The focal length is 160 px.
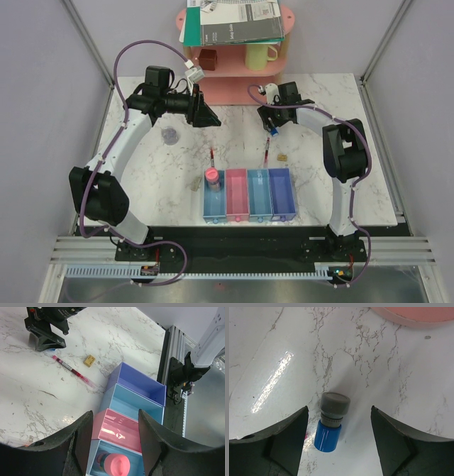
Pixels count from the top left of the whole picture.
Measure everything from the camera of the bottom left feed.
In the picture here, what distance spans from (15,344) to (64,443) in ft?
1.347

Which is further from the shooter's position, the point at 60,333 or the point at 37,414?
the point at 60,333

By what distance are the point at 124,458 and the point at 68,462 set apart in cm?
23.5

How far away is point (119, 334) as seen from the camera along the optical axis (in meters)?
0.574

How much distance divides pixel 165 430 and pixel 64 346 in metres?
0.332

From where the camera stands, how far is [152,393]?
1.753 feet

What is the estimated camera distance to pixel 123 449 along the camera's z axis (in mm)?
371

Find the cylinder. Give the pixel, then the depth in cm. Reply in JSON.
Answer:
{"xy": [113, 465], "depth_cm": 27.7}

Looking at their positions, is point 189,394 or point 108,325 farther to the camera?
point 189,394

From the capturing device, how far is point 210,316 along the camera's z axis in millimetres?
691

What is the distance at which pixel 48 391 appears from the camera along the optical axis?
15.41 inches

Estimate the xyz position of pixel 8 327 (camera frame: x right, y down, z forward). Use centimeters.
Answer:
(-26.0, -16.0, 39.7)

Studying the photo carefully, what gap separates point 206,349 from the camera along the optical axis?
0.429 m

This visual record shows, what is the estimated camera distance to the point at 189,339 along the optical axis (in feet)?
2.624

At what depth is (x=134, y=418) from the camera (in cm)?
48.1

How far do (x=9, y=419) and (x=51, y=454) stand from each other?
0.344m

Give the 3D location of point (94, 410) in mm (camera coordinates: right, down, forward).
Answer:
(-51, 52, 432)

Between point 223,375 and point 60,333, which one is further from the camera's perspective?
point 223,375
